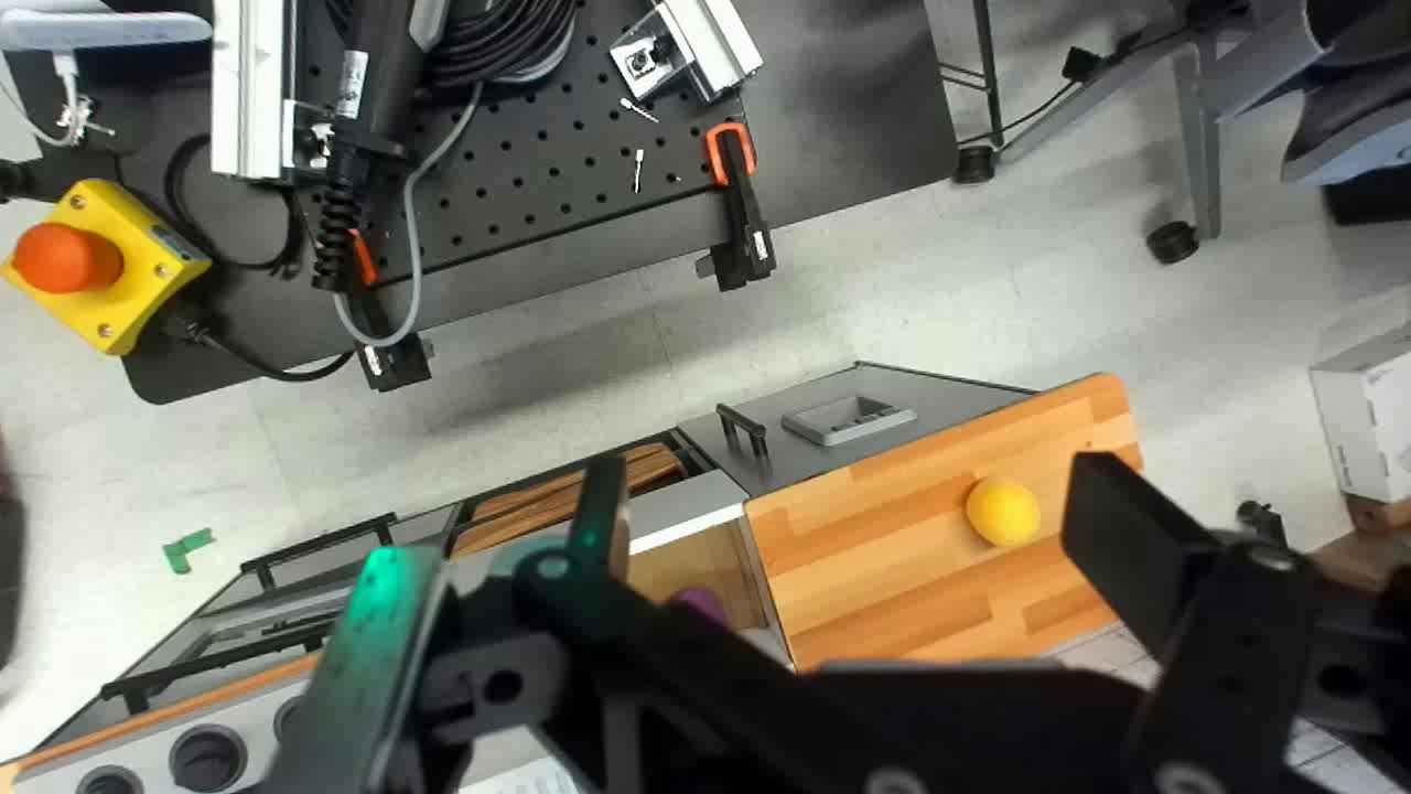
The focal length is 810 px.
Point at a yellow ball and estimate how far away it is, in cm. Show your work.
Position in the image: (1003, 512)
Opposite edges: (966, 511), (1038, 511)
Size in the image = 1038 - 966 = 72 px
Actual size ≈ 6.1 cm
Distance from the camera = focal length · actual size / size in the image = 810 · 6.1 / 72 = 68.6 cm
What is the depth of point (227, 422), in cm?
119.5
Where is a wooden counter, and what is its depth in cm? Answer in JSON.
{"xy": [881, 575], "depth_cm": 74.4}
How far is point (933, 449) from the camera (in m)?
0.74
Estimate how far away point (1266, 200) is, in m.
1.45
